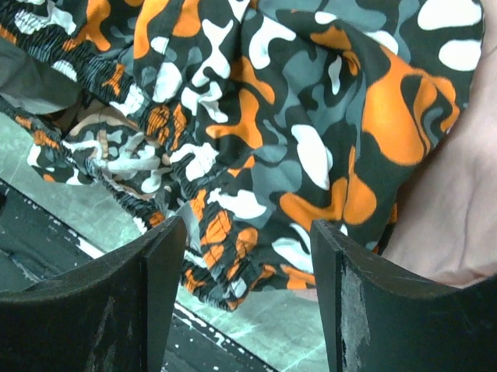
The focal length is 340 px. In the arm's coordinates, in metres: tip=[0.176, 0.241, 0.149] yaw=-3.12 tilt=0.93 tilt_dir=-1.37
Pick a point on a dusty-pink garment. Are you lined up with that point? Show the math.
Dusty-pink garment: at (491, 212)
Where the gripper would land if it went straight down: (272, 218)
Gap right in the image ≈ 0.102 m
Gap up in the image ≈ 0.006 m
Image right, in the arm's axes = (cos(yaw), sin(yaw)) = (cos(-3.12), sin(-3.12)) = (-1.000, -0.022)
Image up, in the arm's axes = (-sin(yaw), cos(yaw)) = (0.022, -1.000)
Move = gap right · image right + gap up · image up = 0.102 · (-1.000, -0.022) + 0.006 · (0.022, -1.000) = (-0.102, -0.008) m
Goal = tip + move = (0.176, 0.241) + (-0.102, -0.008) = (0.074, 0.233) m
Length of the move = √((-0.102)² + (-0.008)²) = 0.102 m
Lined up (within 0.02 m)? 0.102 ≥ 0.02, so no
